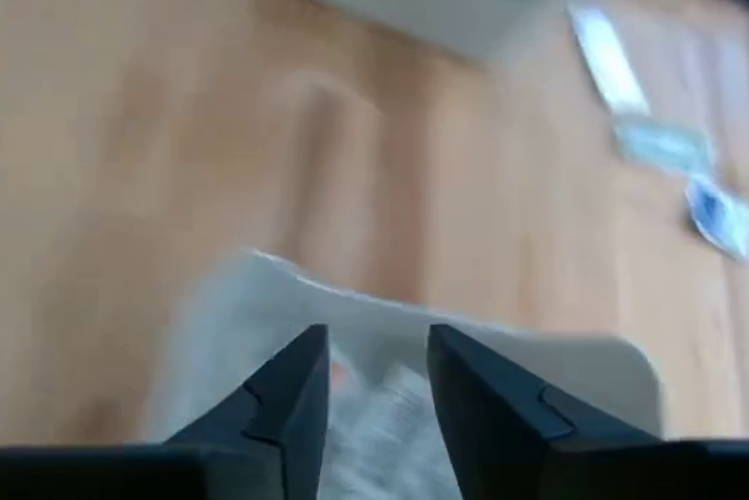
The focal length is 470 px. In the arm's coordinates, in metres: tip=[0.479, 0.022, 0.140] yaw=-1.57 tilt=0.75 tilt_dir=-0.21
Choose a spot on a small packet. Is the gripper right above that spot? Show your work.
Small packet: pixel (726, 222)
Where the gripper would land: (307, 397)
Offset right in the image ≈ 0.308 m
Offset up in the image ≈ 0.132 m
Image right, in the arm's axes = (cos(yaw), sin(yaw)) = (cos(-1.57), sin(-1.57)) = (0.001, -1.000)
Image up, in the arm's axes = (-sin(yaw), cos(yaw)) = (1.000, 0.001)
Move = offset right × image right + offset up × image up = 0.308 × (0.001, -1.000) + 0.132 × (1.000, 0.001) = (0.132, -0.308) m
Goal = tip + move = (0.479, 0.022) + (0.132, -0.308) = (0.611, -0.286) m
Distance to move = √(0.132² + (-0.308)²) = 0.335 m
Lined up (within 0.02 m)? 0.335 ≥ 0.02, so no
